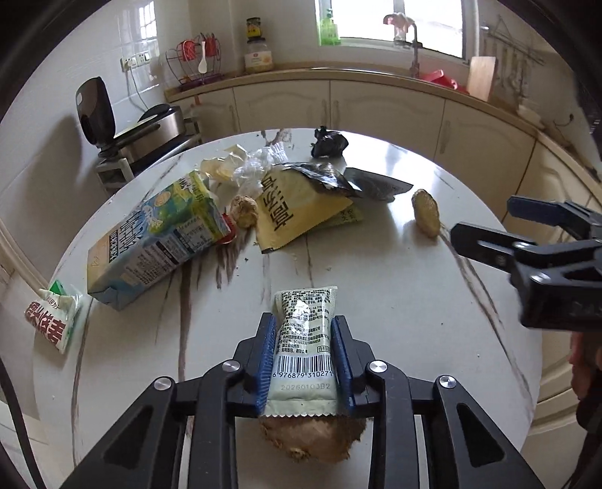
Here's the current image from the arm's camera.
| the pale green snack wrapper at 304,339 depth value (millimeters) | 100 |
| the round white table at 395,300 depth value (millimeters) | 143 |
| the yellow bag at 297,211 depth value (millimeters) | 185 |
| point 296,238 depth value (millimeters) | 188 |
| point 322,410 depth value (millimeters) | 74 |
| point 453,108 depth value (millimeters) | 616 |
